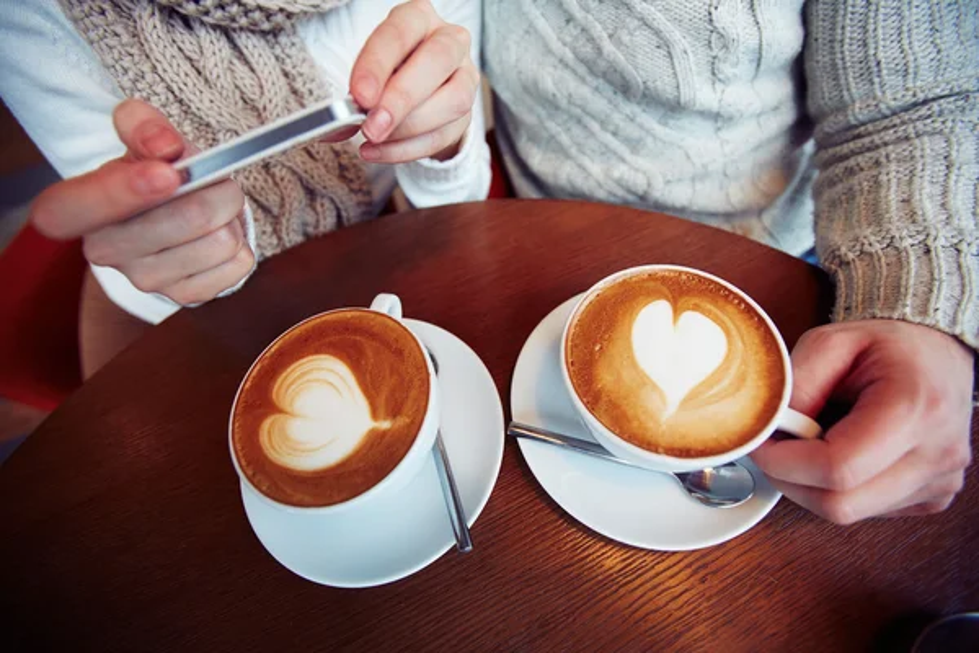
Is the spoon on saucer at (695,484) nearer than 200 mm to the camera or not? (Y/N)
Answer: N.
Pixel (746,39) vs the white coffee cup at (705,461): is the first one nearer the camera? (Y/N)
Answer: N.
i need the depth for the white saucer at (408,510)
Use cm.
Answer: 32.7 cm.
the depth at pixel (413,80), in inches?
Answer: 12.8 in.
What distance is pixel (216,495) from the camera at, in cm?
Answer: 34.8 cm.
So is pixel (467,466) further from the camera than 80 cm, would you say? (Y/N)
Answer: N.
